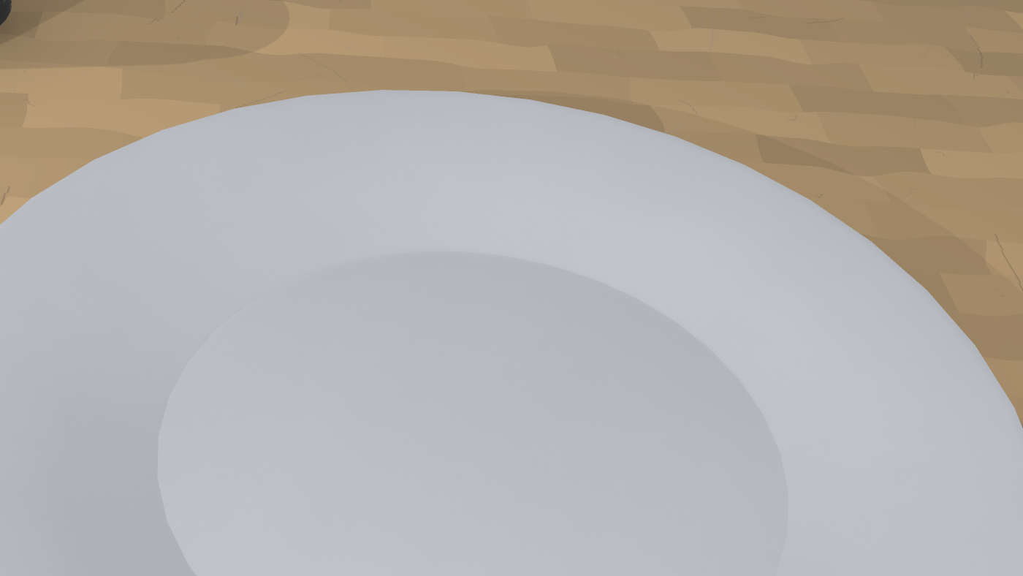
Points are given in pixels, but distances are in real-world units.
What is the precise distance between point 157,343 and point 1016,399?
0.223m

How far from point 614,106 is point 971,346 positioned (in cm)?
15.6

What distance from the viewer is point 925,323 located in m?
0.360

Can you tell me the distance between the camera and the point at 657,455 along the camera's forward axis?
333mm

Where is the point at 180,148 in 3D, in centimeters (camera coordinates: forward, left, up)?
(37.7, 8.9, 3.8)

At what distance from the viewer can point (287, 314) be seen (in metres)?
0.355

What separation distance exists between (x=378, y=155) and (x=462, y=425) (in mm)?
99

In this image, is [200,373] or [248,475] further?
[200,373]

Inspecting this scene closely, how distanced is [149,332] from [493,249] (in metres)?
0.098

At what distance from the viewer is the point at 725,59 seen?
1.630ft

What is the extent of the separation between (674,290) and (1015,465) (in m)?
0.101

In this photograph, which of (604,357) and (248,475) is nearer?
(248,475)

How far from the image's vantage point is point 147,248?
1.162ft

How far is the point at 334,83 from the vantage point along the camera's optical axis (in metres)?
0.451

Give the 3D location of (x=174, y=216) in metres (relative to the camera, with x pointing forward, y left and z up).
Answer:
(0.364, 0.088, 0.019)

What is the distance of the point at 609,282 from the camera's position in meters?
0.382

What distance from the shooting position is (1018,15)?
556mm

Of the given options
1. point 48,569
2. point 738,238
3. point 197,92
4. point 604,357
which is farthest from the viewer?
point 197,92

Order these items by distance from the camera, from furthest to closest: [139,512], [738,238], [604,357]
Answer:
[738,238] > [604,357] > [139,512]

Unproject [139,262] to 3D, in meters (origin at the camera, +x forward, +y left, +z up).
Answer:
(0.351, 0.093, 0.007)

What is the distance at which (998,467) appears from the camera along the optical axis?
32.2cm

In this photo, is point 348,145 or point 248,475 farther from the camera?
point 348,145

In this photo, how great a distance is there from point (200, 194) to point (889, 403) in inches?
7.30
